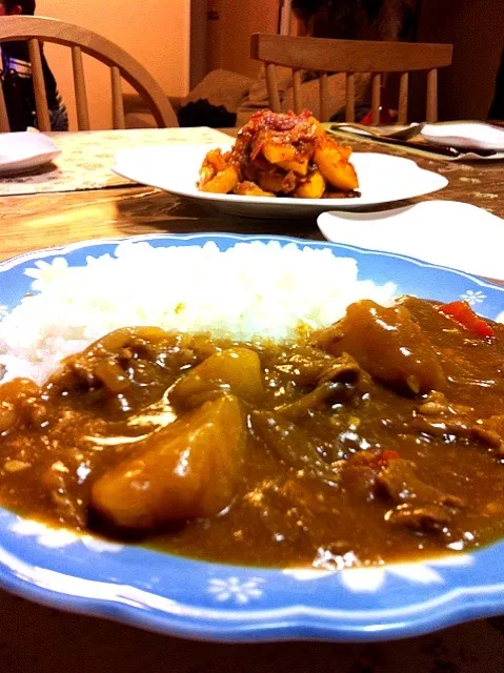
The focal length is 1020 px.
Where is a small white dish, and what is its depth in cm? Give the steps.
Pixel: (189, 160)
Opposite edges: (114, 169), (445, 185)
Size in pixels = sqrt((445 - 114)^2 + (185 - 169)^2) = 331 px
Actual size ≈ 27.3 cm
Depth = focal length * actual size / size in pixels = 1020 * 27.3 / 331 = 84.1 cm
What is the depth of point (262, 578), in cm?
45.7
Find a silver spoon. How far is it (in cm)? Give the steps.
Pixel: (381, 133)
Opposite edges: (330, 127), (419, 133)
Size in pixels = sqrt((419 - 330)^2 + (133 - 127)^2) = 89 px
Actual size ≈ 9.5 cm
Depth = focal length * actual size / size in pixels = 1020 * 9.5 / 89 = 108.9 cm
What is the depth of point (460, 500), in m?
0.490
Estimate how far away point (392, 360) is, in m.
0.550
